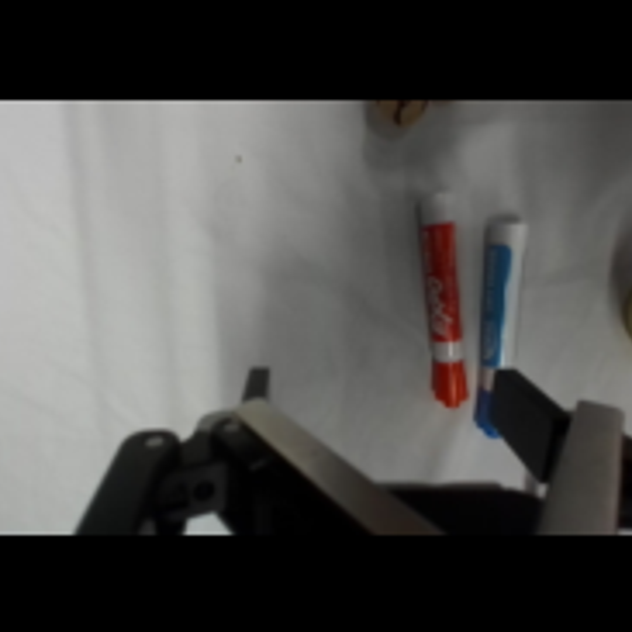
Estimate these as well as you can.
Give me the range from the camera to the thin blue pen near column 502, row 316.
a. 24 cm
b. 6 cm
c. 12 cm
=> a
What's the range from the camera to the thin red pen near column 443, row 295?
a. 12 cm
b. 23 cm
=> b
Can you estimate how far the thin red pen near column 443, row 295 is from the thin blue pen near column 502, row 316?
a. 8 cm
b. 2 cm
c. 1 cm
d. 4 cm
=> d
